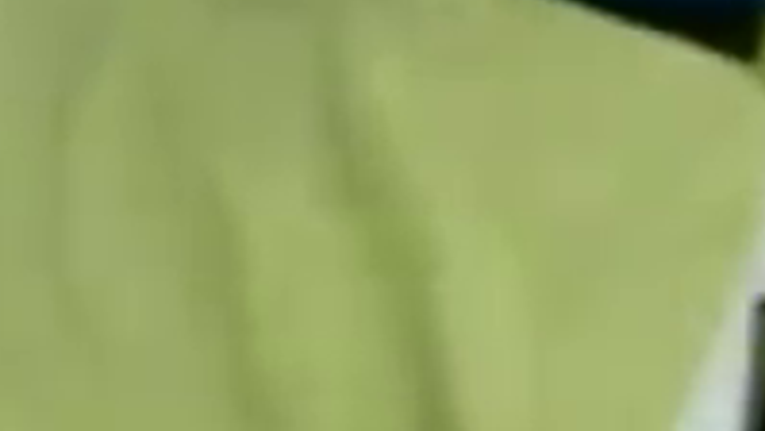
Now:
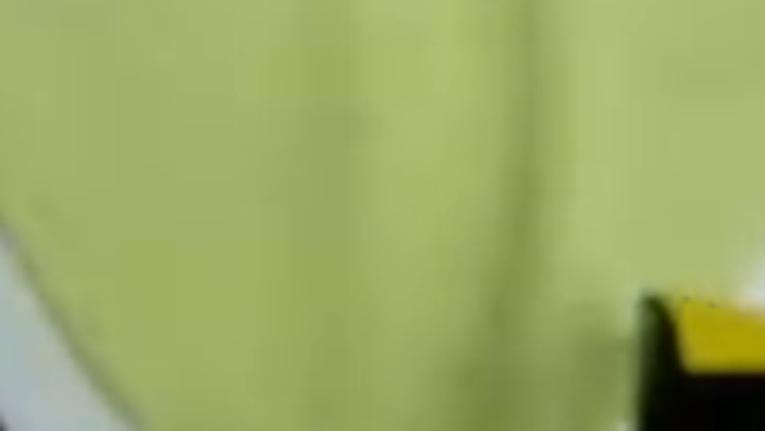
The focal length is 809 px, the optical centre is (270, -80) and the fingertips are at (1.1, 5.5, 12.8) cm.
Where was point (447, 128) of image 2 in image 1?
[362, 415]
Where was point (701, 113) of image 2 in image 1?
[588, 344]
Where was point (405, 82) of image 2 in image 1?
[317, 382]
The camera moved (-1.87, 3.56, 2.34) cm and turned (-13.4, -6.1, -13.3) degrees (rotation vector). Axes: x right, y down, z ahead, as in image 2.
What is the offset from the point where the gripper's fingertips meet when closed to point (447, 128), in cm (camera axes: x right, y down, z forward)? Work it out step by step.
Same point in image 1: (362, 415)
Lens distortion: too large to triangulate
Depth ≈ 15.4 cm
Right of the camera ≈ 3.5 cm
Down from the camera ≈ 4.1 cm
Offset = (right, down, depth) - fingertips = (3.5, 4.1, 15.4) - (1.1, 5.5, 12.8) = (2.4, -1.4, 2.6) cm
Between the fingers? no
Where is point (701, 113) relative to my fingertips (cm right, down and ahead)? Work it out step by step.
Same point in image 1: (588, 344)
Lens distortion: too large to triangulate
Depth ≈ 14.8 cm
Right of the camera ≈ 9.0 cm
Down from the camera ≈ 4.0 cm
Offset = (right, down, depth) - fingertips = (9.0, 4.0, 14.8) - (1.1, 5.5, 12.8) = (7.9, -1.5, 2.0) cm
Between the fingers? no
